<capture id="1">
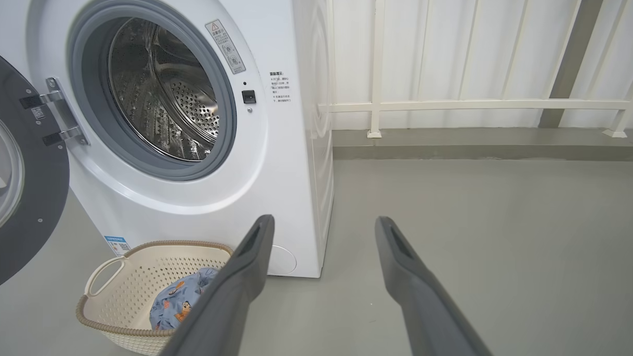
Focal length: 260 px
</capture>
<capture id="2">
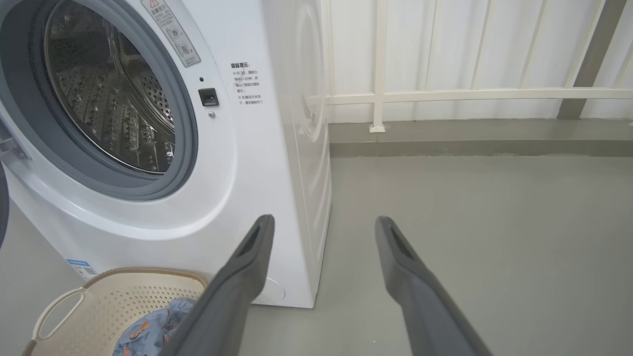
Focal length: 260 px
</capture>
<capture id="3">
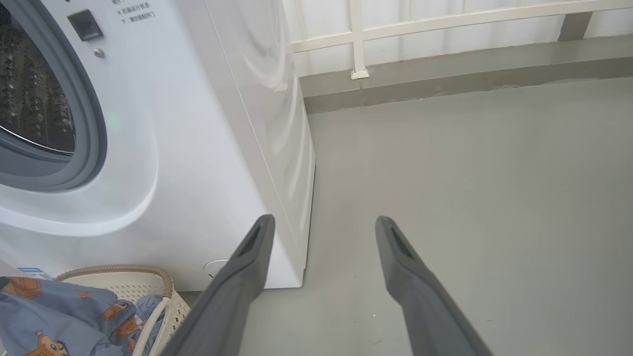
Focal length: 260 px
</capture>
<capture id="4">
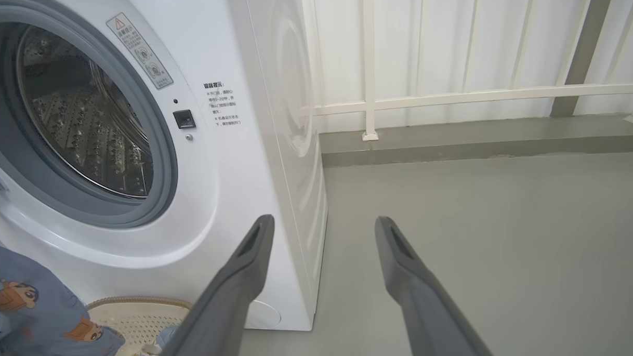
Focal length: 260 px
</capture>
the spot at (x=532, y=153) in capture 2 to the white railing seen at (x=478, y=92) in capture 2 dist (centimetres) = 32.4
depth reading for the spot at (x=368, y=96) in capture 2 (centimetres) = 107.1
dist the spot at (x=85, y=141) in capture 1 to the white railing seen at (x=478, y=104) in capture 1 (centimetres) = 137.0
